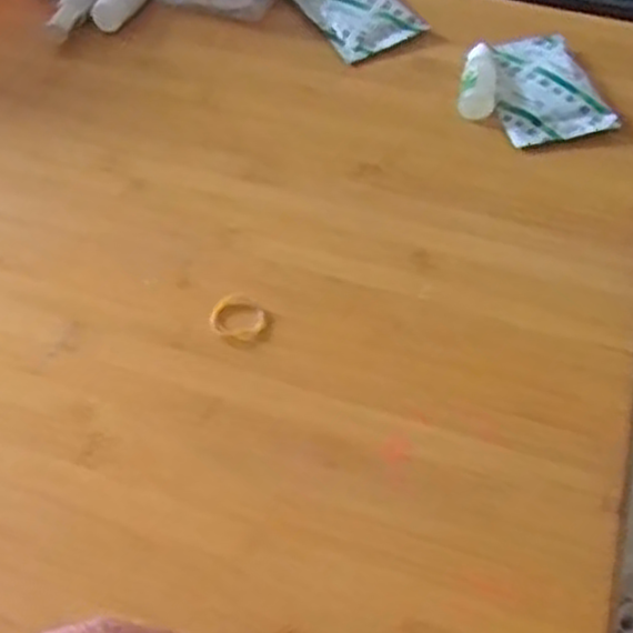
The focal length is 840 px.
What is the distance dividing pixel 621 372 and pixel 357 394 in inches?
5.36

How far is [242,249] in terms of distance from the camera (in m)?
0.48

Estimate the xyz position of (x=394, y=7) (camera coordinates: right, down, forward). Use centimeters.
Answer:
(5.6, -22.3, 61.1)

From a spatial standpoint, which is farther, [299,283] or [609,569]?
[299,283]

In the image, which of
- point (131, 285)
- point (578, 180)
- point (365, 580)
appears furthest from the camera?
point (578, 180)

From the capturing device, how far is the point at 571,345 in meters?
0.45

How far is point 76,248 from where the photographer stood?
478mm

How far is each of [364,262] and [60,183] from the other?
0.19 meters

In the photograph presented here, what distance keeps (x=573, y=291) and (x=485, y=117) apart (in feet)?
0.48

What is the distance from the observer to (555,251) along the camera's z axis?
19.10 inches

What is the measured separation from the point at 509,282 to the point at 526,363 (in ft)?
0.17

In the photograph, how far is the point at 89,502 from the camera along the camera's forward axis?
388mm

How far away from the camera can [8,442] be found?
0.41 m

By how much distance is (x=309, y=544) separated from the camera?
1.247ft

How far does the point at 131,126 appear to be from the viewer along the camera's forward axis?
0.55 metres

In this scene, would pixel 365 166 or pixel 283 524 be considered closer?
pixel 283 524

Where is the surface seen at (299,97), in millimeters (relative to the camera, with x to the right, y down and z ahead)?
(-12, -148, 567)

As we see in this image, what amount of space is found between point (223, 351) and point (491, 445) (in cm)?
14.4

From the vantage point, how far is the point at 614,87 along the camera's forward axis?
574mm

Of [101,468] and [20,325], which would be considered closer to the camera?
[101,468]

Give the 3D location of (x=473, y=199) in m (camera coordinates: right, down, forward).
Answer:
(0.094, -0.071, 0.512)

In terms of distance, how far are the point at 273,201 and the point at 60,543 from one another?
0.23 metres

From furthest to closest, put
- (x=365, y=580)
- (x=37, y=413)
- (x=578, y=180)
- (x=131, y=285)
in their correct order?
(x=578, y=180)
(x=131, y=285)
(x=37, y=413)
(x=365, y=580)
